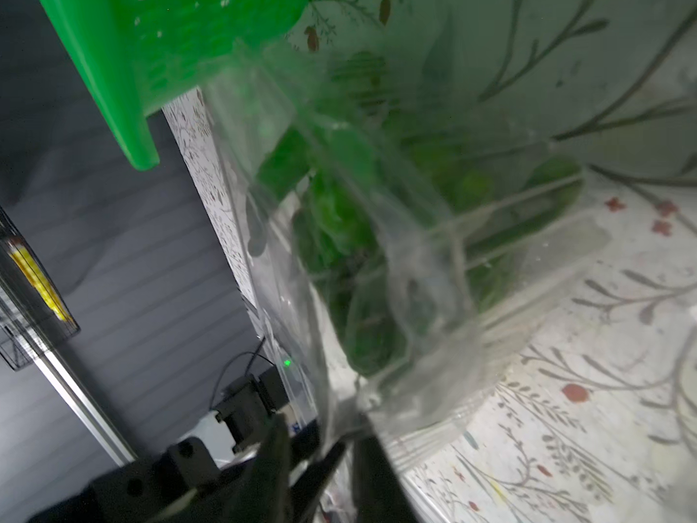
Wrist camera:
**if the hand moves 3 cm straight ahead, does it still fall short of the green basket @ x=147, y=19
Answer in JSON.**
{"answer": true}

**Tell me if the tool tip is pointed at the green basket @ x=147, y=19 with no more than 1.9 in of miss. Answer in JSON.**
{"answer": false}

